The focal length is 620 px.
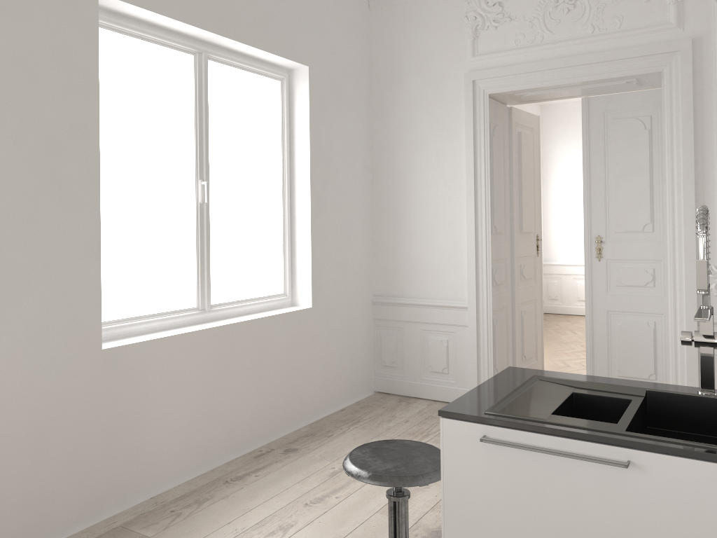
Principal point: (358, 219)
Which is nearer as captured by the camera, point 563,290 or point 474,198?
point 474,198

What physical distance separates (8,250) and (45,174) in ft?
1.25

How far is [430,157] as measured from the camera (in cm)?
502

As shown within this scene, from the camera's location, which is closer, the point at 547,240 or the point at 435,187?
the point at 435,187

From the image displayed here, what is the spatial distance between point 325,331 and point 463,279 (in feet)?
3.79

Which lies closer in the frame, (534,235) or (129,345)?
(129,345)

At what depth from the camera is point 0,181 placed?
2655mm

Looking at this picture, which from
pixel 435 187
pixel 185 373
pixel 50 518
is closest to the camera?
pixel 50 518

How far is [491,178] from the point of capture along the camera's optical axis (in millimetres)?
4890

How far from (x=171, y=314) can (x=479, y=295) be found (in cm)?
232

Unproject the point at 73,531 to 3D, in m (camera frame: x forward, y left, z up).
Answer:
(2.91, 1.34, -1.47)

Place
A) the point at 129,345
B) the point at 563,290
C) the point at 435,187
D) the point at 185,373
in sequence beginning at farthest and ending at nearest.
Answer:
the point at 563,290, the point at 435,187, the point at 185,373, the point at 129,345

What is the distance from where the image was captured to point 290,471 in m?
3.59

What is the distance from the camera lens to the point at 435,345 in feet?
16.3

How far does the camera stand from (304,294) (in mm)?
4574

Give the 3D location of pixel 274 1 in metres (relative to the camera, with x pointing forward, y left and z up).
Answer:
(4.23, 0.58, 1.49)

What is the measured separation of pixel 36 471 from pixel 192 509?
2.54 feet

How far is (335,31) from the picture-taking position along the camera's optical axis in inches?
191

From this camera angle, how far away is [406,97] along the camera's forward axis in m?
5.13

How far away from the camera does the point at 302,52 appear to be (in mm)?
4489

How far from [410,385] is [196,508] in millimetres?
2321

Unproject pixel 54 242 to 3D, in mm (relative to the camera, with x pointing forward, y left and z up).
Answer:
(2861, 1403, -108)

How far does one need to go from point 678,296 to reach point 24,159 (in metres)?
3.88
